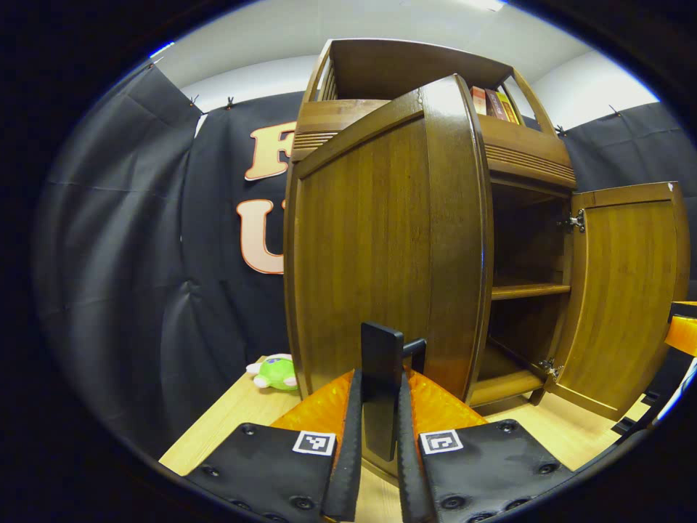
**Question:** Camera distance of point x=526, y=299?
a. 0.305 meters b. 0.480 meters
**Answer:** b. 0.480 meters

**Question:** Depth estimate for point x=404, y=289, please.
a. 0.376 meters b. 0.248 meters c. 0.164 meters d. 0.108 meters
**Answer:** c. 0.164 meters

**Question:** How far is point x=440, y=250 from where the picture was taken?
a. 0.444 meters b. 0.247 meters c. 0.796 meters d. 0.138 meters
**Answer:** d. 0.138 meters

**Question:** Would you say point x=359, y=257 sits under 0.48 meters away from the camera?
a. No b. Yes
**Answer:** b. Yes

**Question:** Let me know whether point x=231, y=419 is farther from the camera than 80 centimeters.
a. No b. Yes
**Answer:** a. No

